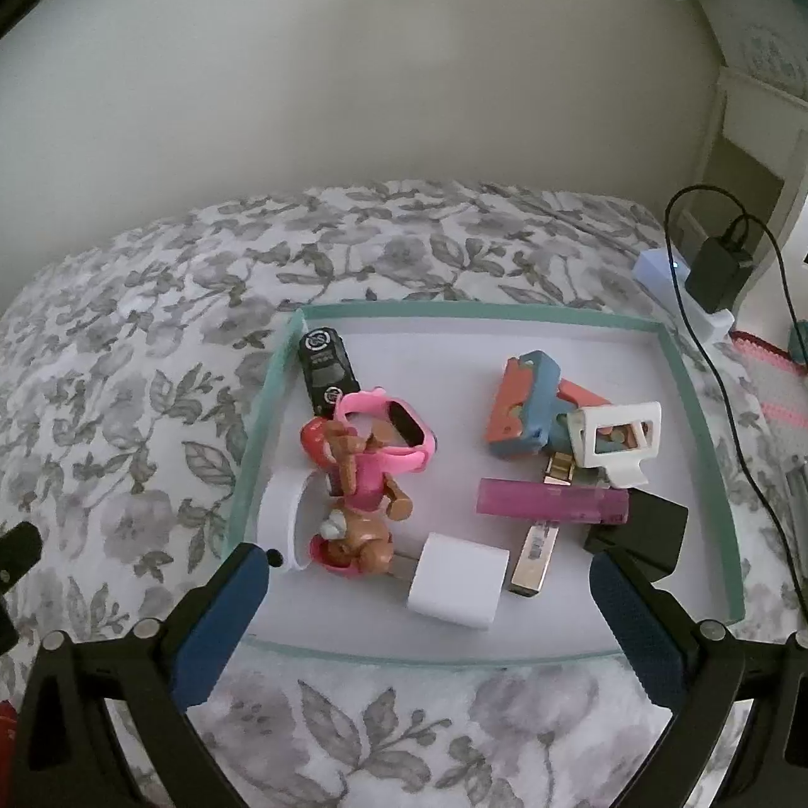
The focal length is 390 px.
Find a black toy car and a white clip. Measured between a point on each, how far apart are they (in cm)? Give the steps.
Black toy car: pixel (325, 366), depth ≈ 23.9 cm
White clip: pixel (623, 471), depth ≈ 19.4 cm
Offset in the image plane ≈ 18.4 cm
Depth offset = 23.9 - 19.4 = 4.5 cm
Straight-line distance = √(offset in the image plane² + depth offset²) = √(18.4² + 4.5²) = 18.9 cm
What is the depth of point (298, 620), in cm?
18.5
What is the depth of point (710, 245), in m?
0.234
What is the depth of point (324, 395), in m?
0.238
